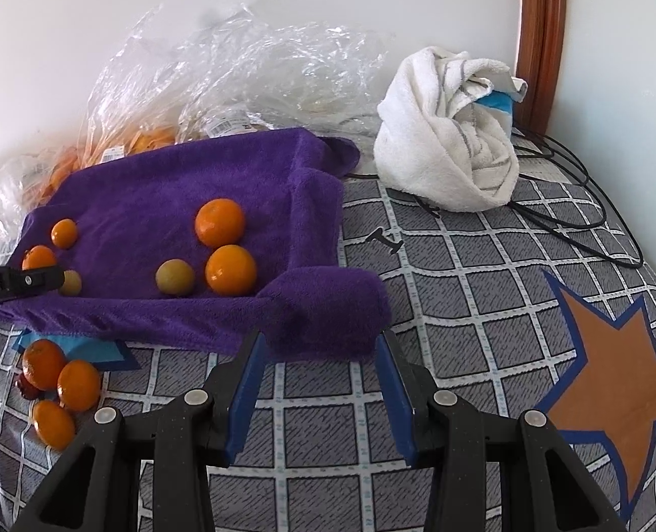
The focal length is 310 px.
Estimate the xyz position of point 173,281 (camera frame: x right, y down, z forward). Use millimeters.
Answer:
(-103, 11, 191)

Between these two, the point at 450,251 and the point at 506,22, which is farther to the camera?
the point at 506,22

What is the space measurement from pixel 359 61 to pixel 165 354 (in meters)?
0.361

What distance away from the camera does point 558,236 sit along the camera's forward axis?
0.222 meters

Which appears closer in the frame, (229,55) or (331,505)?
(331,505)

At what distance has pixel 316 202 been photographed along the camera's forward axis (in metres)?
0.211

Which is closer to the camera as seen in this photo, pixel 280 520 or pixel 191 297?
pixel 280 520

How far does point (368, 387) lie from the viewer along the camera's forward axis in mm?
160

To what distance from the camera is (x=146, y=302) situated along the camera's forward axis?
0.162 meters

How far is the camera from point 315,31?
0.894 feet

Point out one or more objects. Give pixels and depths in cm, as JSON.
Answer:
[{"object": "bundled white towel", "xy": [450, 148], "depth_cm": 20.9}]

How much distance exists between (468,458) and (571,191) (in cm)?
33.9

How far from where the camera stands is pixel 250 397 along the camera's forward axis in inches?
3.38

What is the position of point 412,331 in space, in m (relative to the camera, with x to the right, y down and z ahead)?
(0.049, 0.038, 0.172)

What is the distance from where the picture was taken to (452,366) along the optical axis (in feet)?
0.515

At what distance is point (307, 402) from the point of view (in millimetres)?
156

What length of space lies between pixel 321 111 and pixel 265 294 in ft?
0.910

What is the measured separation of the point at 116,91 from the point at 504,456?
521mm
